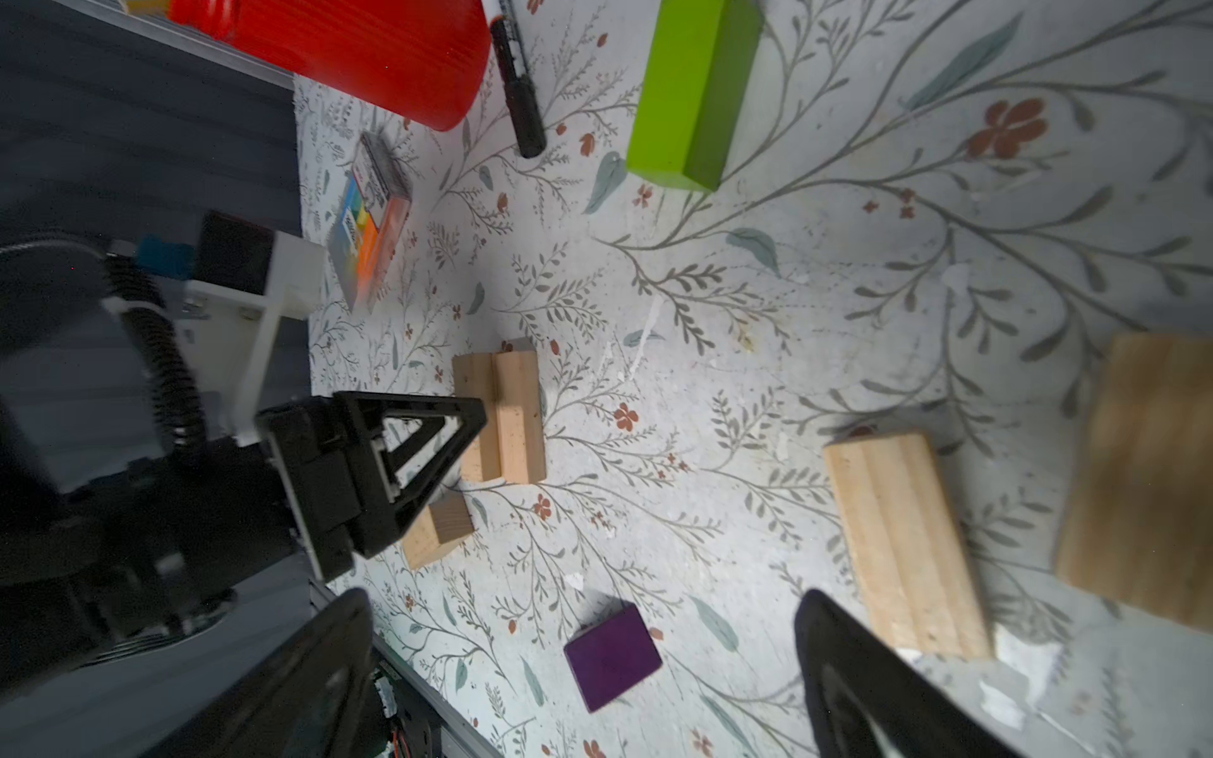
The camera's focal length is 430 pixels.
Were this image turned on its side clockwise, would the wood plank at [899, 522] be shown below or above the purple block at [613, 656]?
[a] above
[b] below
b
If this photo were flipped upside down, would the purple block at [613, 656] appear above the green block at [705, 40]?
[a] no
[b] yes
b
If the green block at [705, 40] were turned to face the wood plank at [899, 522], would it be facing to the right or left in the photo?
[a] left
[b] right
b
